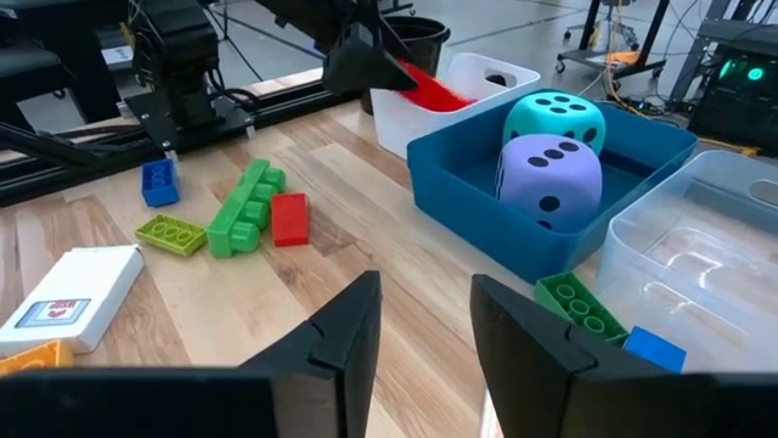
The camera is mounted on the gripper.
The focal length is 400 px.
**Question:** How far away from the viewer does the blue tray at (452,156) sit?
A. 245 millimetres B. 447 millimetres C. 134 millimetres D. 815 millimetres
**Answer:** B. 447 millimetres

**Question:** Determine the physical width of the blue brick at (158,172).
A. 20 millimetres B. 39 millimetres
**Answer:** B. 39 millimetres

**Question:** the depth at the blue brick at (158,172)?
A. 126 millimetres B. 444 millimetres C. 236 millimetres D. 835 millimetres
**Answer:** B. 444 millimetres

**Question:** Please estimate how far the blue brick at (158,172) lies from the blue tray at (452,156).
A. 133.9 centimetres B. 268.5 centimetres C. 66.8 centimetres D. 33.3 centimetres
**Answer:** D. 33.3 centimetres

